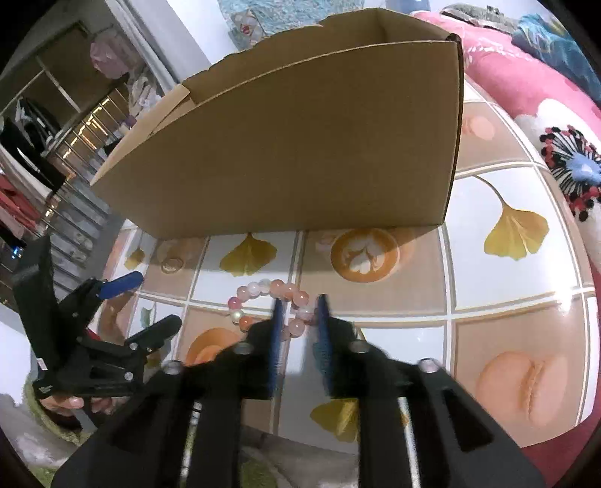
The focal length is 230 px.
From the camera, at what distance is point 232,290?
0.170m

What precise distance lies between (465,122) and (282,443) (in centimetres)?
28.4

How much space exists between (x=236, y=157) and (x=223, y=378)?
3.89 inches

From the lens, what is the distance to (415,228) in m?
0.136

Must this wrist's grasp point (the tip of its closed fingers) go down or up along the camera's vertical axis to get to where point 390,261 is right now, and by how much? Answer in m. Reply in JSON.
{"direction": "up", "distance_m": 0.028}

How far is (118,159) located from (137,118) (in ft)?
5.833

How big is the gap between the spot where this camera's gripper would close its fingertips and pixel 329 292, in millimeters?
23

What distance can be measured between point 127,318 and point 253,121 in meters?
0.258

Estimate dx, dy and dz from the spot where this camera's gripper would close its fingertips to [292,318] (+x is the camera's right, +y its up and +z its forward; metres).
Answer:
(-0.004, -0.007, 0.012)

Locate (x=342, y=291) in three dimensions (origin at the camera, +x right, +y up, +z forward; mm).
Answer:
(27, -26, 137)

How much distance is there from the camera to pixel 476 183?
4.76 inches

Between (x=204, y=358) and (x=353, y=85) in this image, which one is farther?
(x=204, y=358)

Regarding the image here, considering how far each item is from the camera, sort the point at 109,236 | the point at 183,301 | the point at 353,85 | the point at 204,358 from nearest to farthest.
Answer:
the point at 353,85, the point at 204,358, the point at 183,301, the point at 109,236

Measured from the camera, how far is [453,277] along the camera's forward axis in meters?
0.110

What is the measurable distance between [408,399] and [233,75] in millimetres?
353

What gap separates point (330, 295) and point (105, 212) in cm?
261.0

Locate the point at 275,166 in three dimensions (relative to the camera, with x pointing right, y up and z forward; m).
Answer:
(-0.011, 0.041, 0.111)

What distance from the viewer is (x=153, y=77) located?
1.206 m

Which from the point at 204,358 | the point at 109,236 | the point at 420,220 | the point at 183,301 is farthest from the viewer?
the point at 109,236

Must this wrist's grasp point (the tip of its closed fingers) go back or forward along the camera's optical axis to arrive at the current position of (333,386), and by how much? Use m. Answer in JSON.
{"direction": "back", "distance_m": 0.061}

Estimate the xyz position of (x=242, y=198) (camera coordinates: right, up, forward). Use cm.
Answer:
(-3.5, 3.2, 14.2)

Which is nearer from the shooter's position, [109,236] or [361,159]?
[361,159]

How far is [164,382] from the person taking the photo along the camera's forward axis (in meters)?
0.060

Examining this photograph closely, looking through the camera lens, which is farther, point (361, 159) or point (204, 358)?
point (204, 358)

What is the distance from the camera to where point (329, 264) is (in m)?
0.150

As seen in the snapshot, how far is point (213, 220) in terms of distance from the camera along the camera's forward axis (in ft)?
0.582

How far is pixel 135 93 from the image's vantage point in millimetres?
1288
